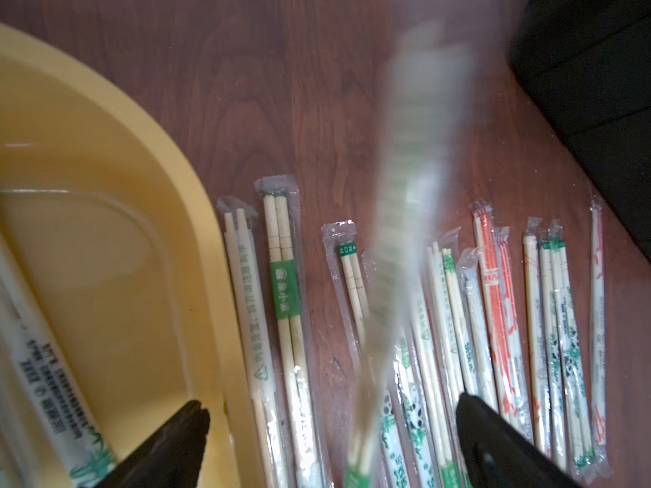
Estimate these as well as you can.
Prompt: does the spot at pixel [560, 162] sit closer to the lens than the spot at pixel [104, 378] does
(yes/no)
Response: no

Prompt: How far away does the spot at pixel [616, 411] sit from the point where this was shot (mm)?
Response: 264

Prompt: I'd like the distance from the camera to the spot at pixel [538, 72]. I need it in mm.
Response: 208

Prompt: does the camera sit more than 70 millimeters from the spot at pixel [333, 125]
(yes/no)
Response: yes

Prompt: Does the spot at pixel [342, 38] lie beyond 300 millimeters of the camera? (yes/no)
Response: no

